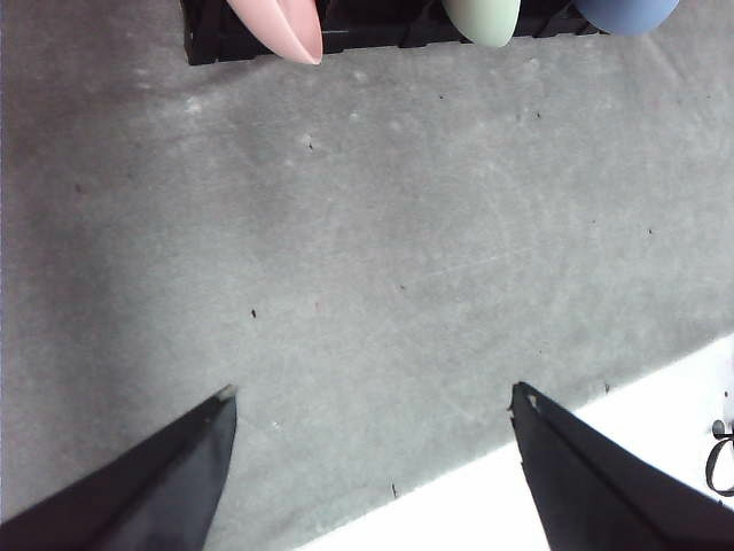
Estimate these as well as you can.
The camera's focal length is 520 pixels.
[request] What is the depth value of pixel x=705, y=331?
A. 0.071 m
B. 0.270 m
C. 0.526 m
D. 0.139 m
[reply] C
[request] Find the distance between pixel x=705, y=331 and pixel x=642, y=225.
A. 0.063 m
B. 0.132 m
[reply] B
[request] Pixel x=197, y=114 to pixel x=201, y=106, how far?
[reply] 0.006 m.
